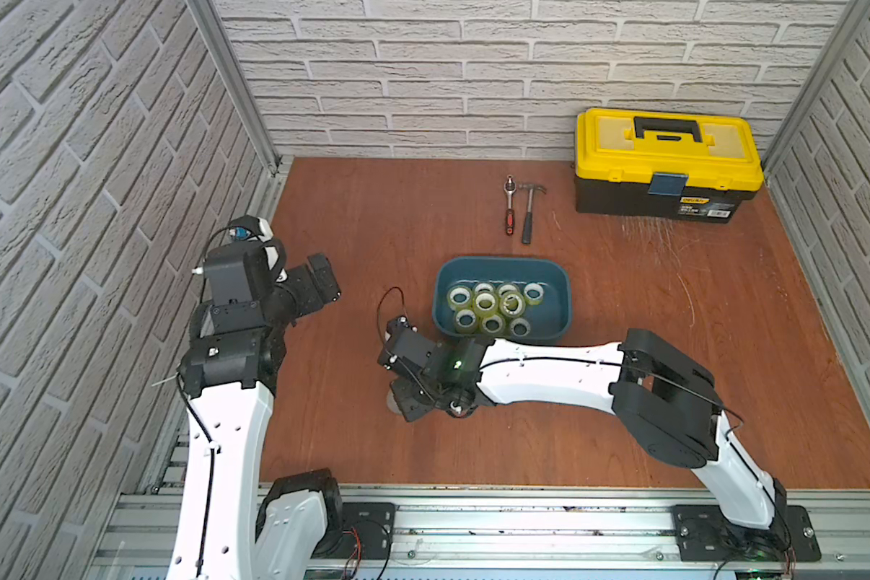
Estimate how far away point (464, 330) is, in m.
0.953
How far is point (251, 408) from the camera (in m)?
0.475
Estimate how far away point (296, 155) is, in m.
1.260
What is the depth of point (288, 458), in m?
0.824
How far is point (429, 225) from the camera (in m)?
1.111
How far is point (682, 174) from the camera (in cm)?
100.1
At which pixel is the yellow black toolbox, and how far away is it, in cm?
(697, 167), 100.4 cm
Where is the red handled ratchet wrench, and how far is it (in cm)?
(510, 184), 116.7 cm
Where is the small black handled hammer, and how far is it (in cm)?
(532, 187), 117.3 cm
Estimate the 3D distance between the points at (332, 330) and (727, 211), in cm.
81.8
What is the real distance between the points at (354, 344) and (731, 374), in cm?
66.9
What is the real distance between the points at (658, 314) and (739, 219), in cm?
30.7
